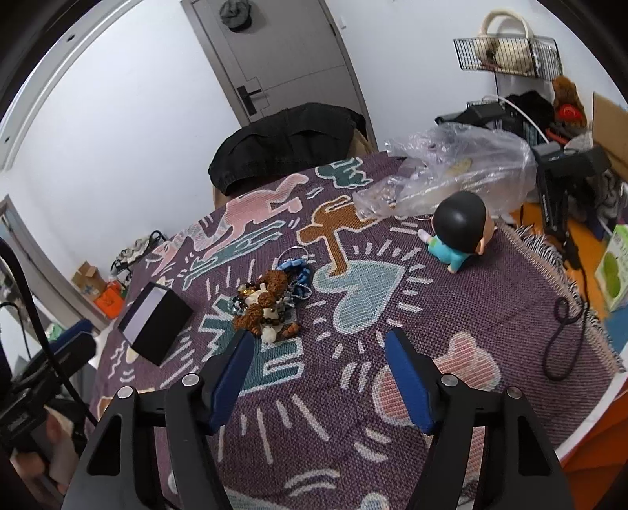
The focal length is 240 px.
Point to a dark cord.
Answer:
[561, 337]

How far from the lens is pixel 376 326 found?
237 millimetres

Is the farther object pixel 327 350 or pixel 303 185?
pixel 303 185

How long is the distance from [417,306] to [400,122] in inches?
52.22

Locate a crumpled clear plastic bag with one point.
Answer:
(451, 168)

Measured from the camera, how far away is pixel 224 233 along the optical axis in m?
0.507

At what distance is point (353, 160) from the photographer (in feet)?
1.615

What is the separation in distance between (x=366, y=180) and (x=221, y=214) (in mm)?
334

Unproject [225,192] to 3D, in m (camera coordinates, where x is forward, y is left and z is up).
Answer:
(0.649, 0.273, 0.230)

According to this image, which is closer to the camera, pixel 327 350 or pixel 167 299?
pixel 327 350

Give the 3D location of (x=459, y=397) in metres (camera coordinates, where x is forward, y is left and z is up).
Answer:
(0.062, -0.047, -0.042)

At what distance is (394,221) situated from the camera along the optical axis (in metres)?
0.338

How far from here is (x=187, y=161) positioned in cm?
144.9

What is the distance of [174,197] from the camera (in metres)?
1.592

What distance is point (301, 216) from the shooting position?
432 mm

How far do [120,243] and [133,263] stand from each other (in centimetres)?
31.9

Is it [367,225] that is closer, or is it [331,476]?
[331,476]

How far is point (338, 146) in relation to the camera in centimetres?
59.9

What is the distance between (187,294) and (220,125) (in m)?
1.480
